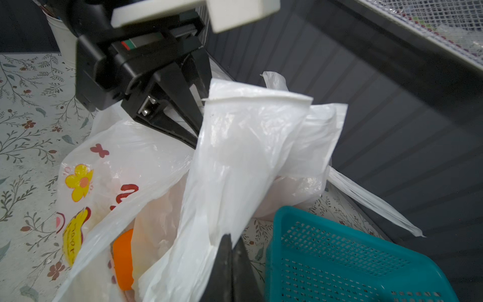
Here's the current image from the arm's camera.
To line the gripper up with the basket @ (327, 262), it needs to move 0.194 metres to the right.
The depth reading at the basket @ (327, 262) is 0.353 metres.
